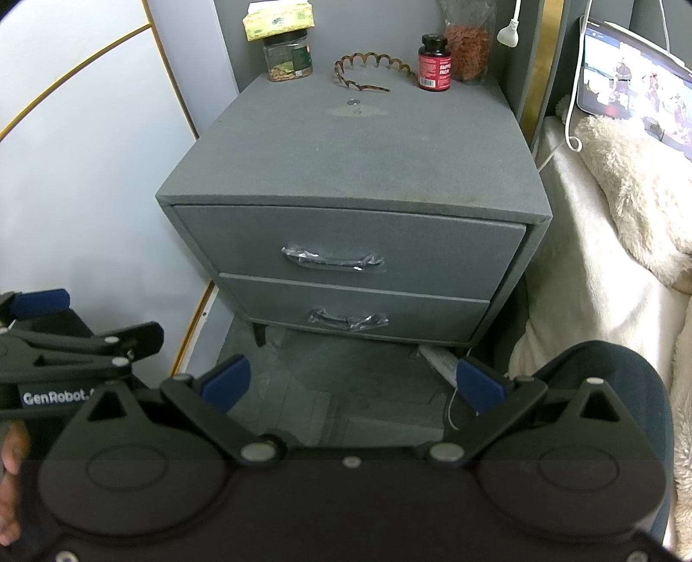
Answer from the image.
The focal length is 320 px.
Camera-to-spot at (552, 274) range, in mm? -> roughly 358 millimeters
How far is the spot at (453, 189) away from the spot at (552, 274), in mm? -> roughly 181 millimeters
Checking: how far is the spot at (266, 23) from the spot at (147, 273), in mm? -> roughly 511 millimeters
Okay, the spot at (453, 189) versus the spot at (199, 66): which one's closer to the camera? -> the spot at (453, 189)
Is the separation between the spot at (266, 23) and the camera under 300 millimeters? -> no
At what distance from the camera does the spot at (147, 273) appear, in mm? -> roughly 525 millimeters
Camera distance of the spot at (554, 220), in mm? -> roughly 357 millimeters
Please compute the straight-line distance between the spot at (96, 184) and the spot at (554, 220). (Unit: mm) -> roughly 683 millimeters
